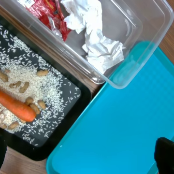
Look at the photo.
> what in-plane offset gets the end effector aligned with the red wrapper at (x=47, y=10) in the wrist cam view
Left: 0.066m and up: 0.073m
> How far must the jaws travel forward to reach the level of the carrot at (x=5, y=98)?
0.189m
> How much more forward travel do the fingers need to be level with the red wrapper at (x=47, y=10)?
0.269m
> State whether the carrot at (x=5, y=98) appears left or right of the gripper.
Left
